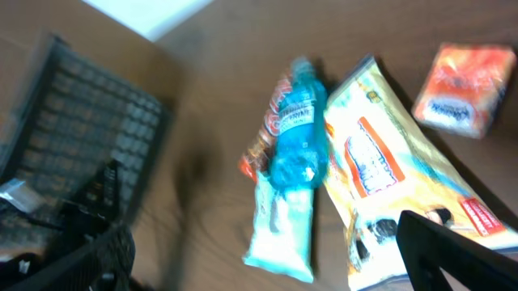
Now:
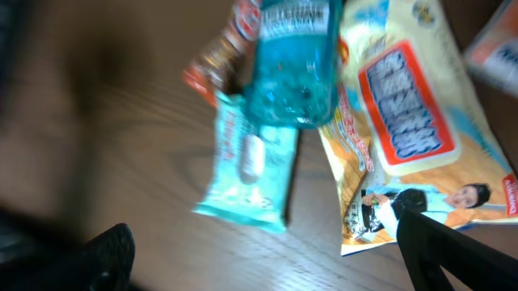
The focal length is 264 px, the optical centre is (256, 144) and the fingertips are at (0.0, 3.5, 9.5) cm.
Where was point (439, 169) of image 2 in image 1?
[400, 199]
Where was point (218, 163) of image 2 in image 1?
[257, 222]
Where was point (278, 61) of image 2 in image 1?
[285, 144]
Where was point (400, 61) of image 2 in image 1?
[363, 129]
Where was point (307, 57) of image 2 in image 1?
[301, 138]
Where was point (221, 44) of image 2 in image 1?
[258, 141]
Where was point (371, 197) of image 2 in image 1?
[360, 233]
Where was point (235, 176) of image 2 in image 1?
[268, 230]
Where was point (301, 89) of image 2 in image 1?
[298, 159]
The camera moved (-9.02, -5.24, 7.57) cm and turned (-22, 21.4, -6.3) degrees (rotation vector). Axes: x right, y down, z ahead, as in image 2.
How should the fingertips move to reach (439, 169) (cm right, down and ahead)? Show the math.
Same point in image 1: (400, 199)
Lens distortion: small
Corrected for the turn = (400, 199) rotated by (22, -21.4, 6.3) degrees = (287, 104)
Shift in x = 287 - 439 = -152 px
Pixels from centre = 287 - 256 = 31 px
Depth = (focal length * move right - pixels from centre * move ahead) / shift = (264 * (-9.02) - 31 * 7.57) / (-152) = (-2381.28 - 234.67) / (-152) = -2615.95 / (-152) = 17.2 cm
Right of the camera ~ 12.1 cm
Down from the camera ~ 1.7 cm
From the fingertips = (right, down, depth) - fingertips = (12.1, 1.7, 17.2) - (0.0, 3.5, 9.5) = (12.1, -1.8, 7.7) cm
Between the fingers? no
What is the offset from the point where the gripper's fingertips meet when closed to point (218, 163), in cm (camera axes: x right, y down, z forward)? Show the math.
Same point in image 1: (257, 222)
Lens distortion: small
Corrected for the turn = (257, 222) rotated by (22, -21.4, 6.3) degrees = (151, 113)
Shift in x = 151 - 218 = -67 px
Pixels from centre = 151 - 256 = -105 px
Depth = (focal length * move right - pixels from centre * move ahead) / shift = (264 * (-9.02) - (-105) * 7.57) / (-67) = (-2381.28 - (-794.85)) / (-67) = -1586.43 / (-67) = 23.7 cm
Right of the camera = (x - centre x) * depth / focal length = (218 - 256) * 23.7 / 264 = -3.4 cm
Down from the camera = (y - centre y) * depth / focal length = (163 - 144) * 23.7 / 264 = 1.7 cm
From the fingertips = (right, down, depth) - fingertips = (-3.4, 1.7, 23.7) - (0.0, 3.5, 9.5) = (-3.4, -1.8, 14.2) cm
Between the fingers? no
